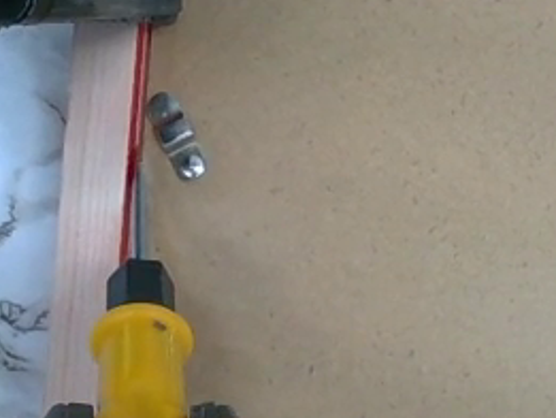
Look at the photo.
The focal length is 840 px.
1. If I'm looking through this camera, how far away is the spot at x=395, y=210, in cm? Answer in a sentence.
The image puts the spot at x=395, y=210 at a depth of 19.9 centimeters.
2. Is the spot at x=550, y=389 nearer than 10 centimeters to the camera or not? (yes/no)
No.
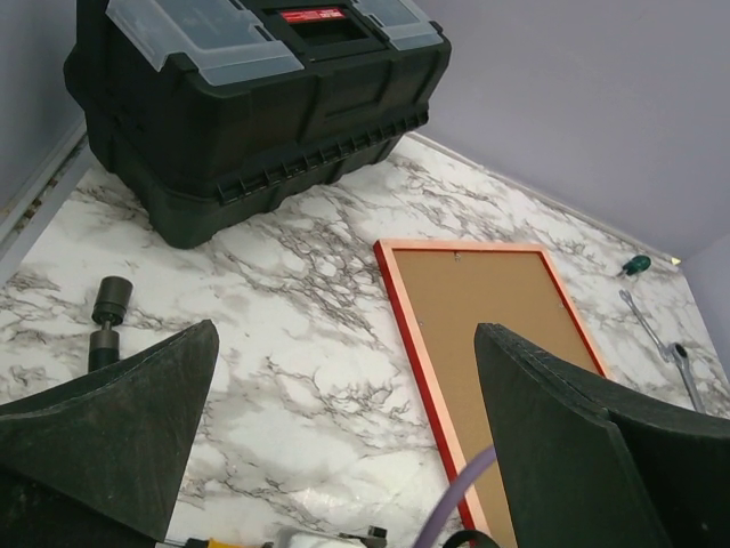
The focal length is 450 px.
3. If I'm looking through this camera, how far away is the spot at x=431, y=51, in cm? Answer in a sentence.
The image puts the spot at x=431, y=51 at a depth of 54.8 centimeters.
4. Is the spot at x=232, y=218 nearer than 30 centimeters to the camera or not? (yes/no)
No.
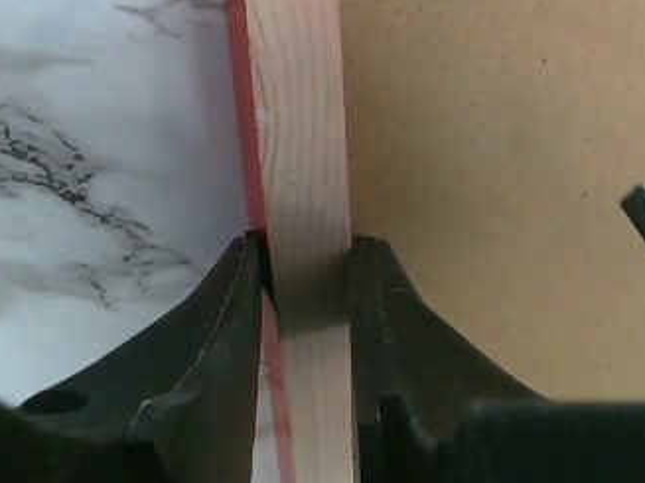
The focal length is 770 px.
5. If I'm looking through this camera, how far away is the spot at x=109, y=259, in cm? Answer in a sentence.
The image puts the spot at x=109, y=259 at a depth of 15.1 centimeters.
6. Is the spot at x=474, y=142 nearer than 10 centimeters to the camera or not? (yes/no)
No.
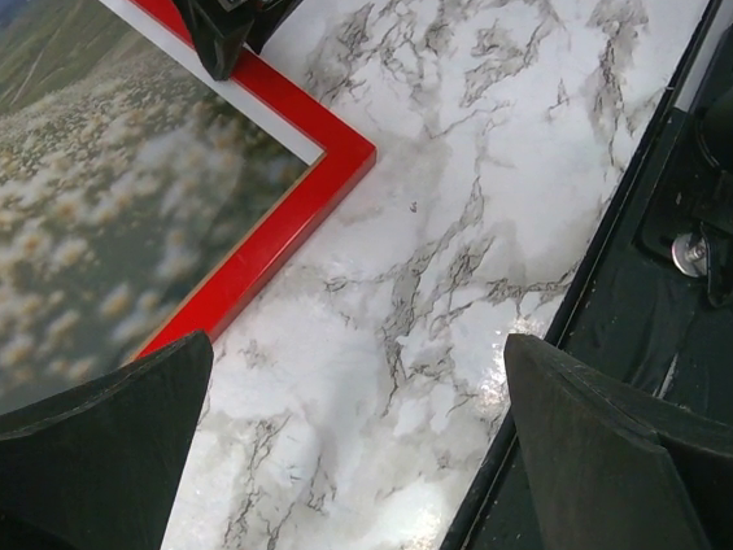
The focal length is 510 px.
7. If I'm looking through this camera, how far away is the spot at x=504, y=160, in cm? Answer in a sentence.
The image puts the spot at x=504, y=160 at a depth of 32.8 centimeters.
8. Is the spot at x=53, y=11 nearer than 10 centimeters to the camera or not? (yes/no)
No.
